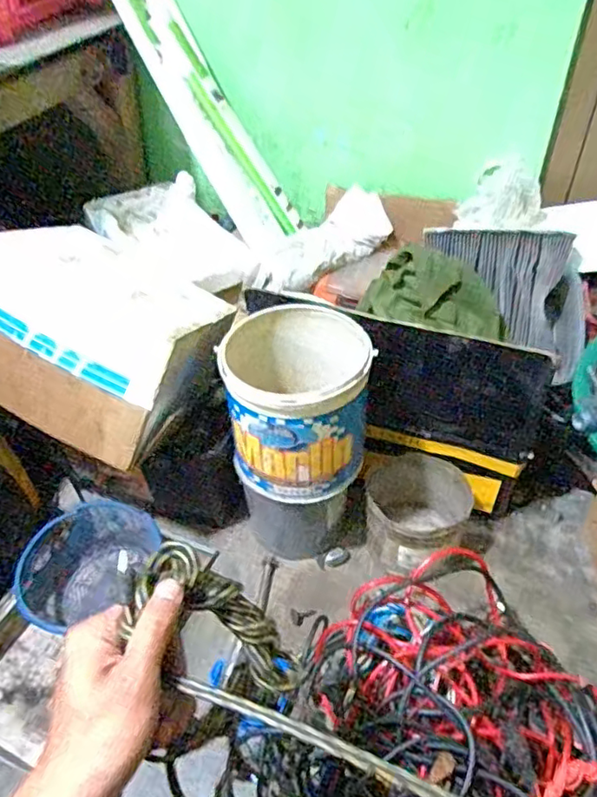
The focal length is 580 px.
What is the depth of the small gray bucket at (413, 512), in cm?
84.2
